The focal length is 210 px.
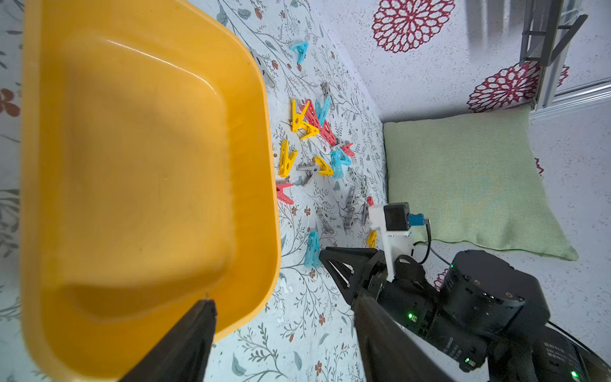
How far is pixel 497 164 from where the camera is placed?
22.93 inches

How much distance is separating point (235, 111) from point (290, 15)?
28.7 cm

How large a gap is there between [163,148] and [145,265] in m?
0.094

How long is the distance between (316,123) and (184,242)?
0.994 ft

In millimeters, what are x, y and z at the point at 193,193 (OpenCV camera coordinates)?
(-96, 4, 212)

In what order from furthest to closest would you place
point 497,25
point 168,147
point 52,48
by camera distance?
1. point 497,25
2. point 168,147
3. point 52,48

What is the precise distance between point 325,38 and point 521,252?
2.456 ft

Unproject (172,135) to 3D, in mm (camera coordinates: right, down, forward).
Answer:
(-110, -48, 199)

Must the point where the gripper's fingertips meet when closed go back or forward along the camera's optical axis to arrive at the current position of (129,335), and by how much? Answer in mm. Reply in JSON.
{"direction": "forward", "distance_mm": 54}

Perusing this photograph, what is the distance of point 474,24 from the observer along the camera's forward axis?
504 millimetres

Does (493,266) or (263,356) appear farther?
(263,356)

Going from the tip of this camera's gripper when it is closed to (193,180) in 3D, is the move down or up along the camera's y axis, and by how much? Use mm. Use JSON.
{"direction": "up", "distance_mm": 59}

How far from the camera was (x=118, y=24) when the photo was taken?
0.163 metres

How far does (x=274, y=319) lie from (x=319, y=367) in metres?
0.133

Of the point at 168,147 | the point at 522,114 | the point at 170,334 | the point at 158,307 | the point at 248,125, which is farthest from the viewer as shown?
the point at 522,114

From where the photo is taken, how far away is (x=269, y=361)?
265mm

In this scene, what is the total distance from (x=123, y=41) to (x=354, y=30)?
554 mm

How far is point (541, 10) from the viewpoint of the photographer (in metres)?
0.406

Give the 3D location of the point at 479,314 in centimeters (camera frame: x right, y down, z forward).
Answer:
(17.5, 10.7, 19.5)

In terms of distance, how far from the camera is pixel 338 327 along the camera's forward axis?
15.33 inches

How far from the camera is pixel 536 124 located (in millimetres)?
655

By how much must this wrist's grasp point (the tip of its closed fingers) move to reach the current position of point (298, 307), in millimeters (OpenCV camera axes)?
(13, 115, 223)

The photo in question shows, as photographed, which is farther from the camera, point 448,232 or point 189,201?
point 448,232

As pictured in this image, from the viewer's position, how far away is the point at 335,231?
428 millimetres

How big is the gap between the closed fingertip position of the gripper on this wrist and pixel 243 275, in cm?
14.1

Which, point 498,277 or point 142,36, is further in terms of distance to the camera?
point 498,277

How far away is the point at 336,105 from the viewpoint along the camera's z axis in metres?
0.504
